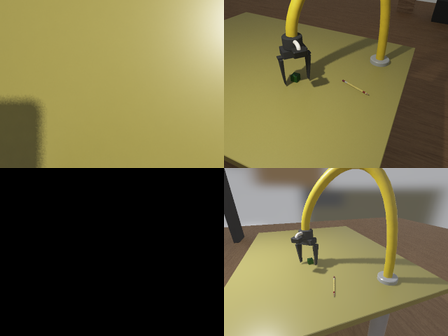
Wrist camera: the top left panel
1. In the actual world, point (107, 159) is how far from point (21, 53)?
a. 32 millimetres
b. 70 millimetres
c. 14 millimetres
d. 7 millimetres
b
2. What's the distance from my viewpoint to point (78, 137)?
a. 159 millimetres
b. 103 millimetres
a
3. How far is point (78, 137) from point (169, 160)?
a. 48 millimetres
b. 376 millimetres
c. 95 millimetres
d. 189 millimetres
a
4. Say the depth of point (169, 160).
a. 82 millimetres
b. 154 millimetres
b
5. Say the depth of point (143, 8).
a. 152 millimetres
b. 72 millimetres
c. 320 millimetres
a
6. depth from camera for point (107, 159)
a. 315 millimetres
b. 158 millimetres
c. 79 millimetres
b
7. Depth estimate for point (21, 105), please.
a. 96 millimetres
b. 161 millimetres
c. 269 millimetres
b
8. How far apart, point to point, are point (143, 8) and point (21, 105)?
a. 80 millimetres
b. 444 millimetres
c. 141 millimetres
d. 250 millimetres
a
